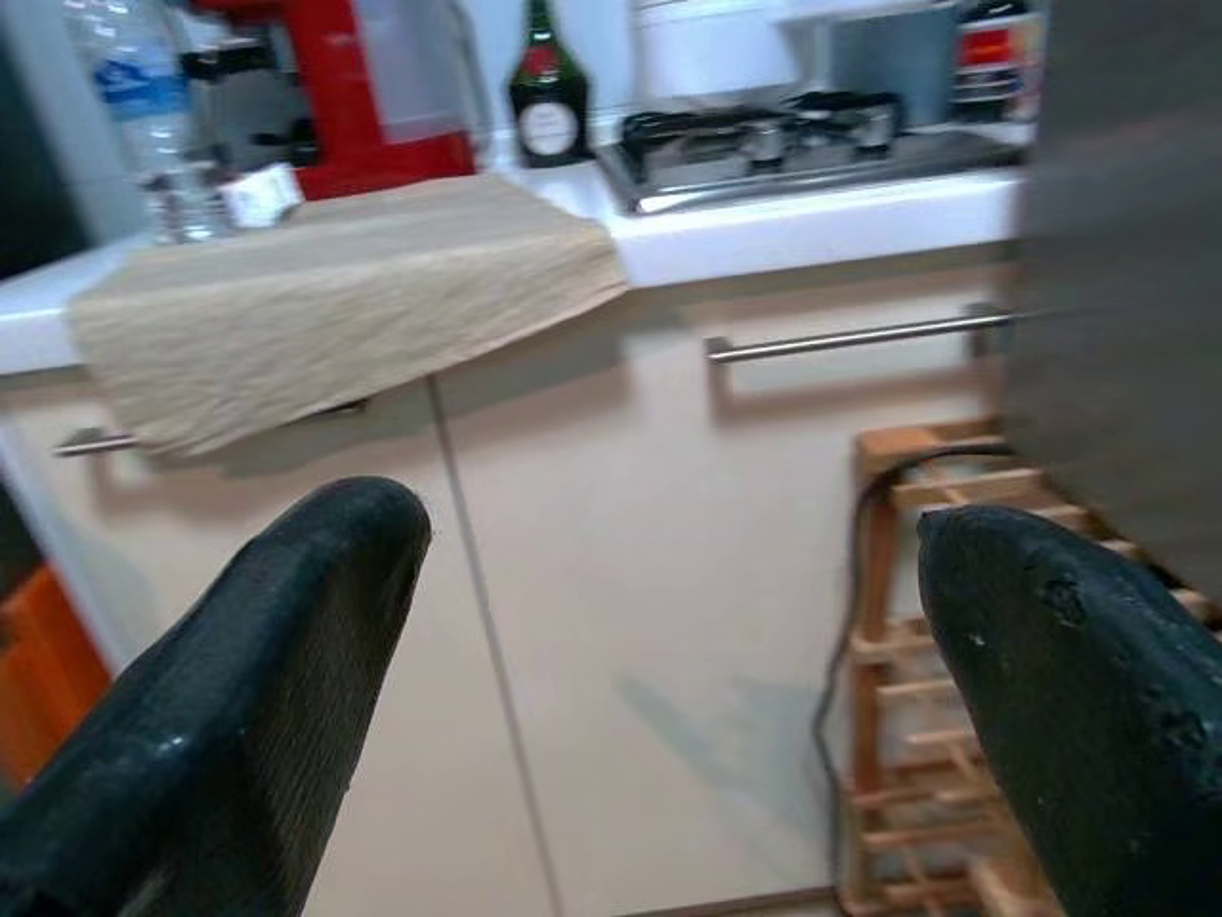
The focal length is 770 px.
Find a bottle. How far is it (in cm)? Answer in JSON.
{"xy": [548, 86], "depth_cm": 84.4}
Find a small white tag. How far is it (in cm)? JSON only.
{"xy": [260, 195], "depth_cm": 72.2}
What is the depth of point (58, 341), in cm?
46.5
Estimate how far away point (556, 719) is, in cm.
65.4
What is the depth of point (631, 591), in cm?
59.9
